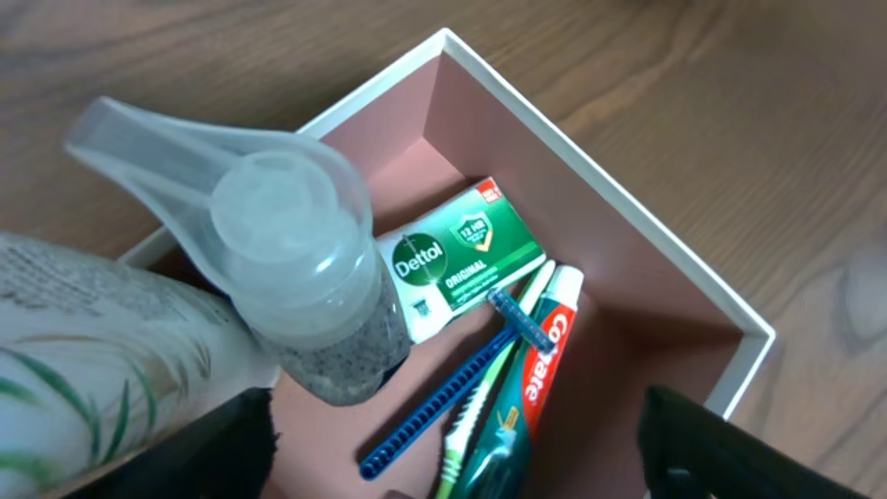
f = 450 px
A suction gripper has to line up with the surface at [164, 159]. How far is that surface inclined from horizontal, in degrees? 13
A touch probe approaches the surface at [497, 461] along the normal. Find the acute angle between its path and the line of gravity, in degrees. 4
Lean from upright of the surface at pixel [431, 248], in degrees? 88
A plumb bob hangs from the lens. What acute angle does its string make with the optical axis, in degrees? 19
